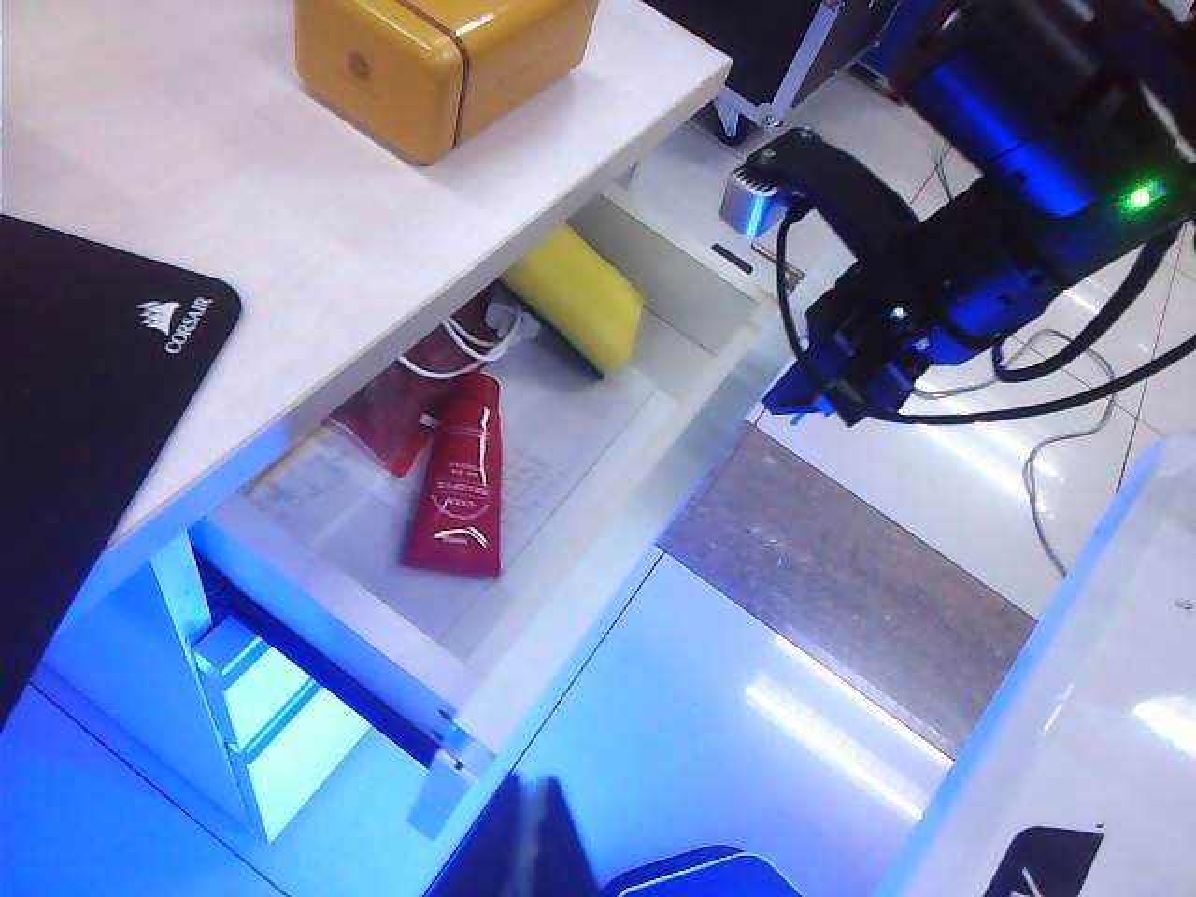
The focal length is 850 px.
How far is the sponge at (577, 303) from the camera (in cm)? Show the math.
Actual size ≈ 5.5 cm
Edge pixels: (556, 327), (612, 267)
Size in the image = √((612 − 556)² + (327 − 267)²) = 82 px
Depth = focal length × actual size ÷ size in the image = 850 × 5.5 ÷ 82 = 57.0 cm
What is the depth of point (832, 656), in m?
1.228
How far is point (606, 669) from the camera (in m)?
1.123
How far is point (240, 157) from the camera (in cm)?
37.7
